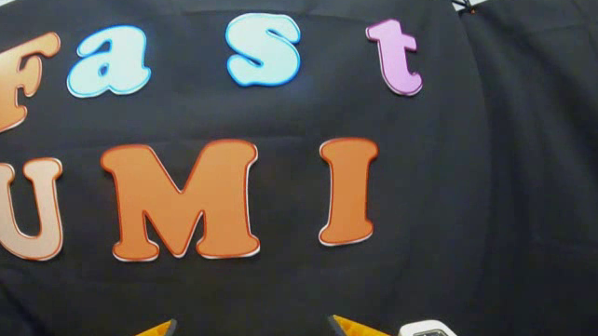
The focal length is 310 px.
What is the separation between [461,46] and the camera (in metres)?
0.914

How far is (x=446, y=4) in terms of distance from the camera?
3.003 feet

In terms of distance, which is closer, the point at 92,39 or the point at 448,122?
the point at 92,39

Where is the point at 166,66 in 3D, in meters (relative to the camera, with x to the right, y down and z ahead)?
(-0.313, -0.293, 0.645)

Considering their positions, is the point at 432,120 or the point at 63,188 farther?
the point at 432,120

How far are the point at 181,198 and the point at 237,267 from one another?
0.774ft

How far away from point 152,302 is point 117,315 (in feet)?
0.405

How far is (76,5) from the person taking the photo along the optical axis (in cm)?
56.3

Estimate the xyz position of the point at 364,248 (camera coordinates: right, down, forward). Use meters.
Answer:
(0.188, 0.245, 0.788)

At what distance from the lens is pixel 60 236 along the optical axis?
558 millimetres

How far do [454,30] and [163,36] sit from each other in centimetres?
99.6

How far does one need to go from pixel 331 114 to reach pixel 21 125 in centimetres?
82.4

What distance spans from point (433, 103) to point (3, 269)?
142.6 cm

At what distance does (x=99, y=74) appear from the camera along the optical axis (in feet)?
1.944

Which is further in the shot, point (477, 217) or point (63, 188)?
point (477, 217)

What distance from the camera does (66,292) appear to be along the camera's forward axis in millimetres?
550

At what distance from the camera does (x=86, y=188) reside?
0.581m

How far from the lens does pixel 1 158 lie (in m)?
0.501

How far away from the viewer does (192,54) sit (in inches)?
26.18

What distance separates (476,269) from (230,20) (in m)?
1.218

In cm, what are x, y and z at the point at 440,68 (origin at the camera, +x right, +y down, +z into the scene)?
(49.1, -38.8, 89.0)
